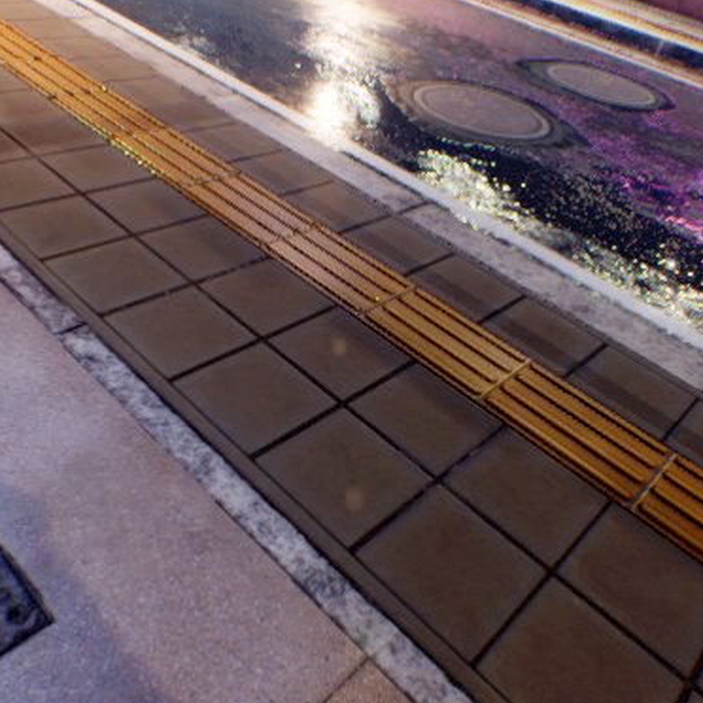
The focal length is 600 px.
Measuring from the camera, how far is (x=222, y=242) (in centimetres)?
224

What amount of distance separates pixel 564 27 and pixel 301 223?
7259 millimetres

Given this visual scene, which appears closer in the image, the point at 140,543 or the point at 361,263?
the point at 140,543

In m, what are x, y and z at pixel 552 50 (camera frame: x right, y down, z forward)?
(2.20, -3.24, 7.01)

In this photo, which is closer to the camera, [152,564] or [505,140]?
[152,564]

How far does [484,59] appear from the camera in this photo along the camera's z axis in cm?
610

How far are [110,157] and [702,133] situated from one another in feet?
16.5

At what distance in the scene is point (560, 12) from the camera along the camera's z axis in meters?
8.14

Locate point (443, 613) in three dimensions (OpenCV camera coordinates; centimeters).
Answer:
(19, 56, 123)

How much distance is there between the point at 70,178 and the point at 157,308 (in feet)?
2.96

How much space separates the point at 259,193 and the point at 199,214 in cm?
32

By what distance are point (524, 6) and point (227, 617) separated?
9.14 meters

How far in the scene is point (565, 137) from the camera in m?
4.69

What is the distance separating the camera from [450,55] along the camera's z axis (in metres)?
5.97

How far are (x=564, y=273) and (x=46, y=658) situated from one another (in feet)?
8.82

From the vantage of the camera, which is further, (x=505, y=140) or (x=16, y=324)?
(x=505, y=140)

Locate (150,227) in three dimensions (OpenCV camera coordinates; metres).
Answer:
(-0.73, -0.43, 2.23)

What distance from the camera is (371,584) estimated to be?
126cm

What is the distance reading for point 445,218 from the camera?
8.97 ft

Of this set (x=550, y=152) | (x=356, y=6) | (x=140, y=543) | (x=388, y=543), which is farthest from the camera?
(x=356, y=6)

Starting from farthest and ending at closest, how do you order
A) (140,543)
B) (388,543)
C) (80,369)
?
(80,369), (388,543), (140,543)

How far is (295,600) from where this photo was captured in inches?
47.3

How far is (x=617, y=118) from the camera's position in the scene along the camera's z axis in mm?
5344
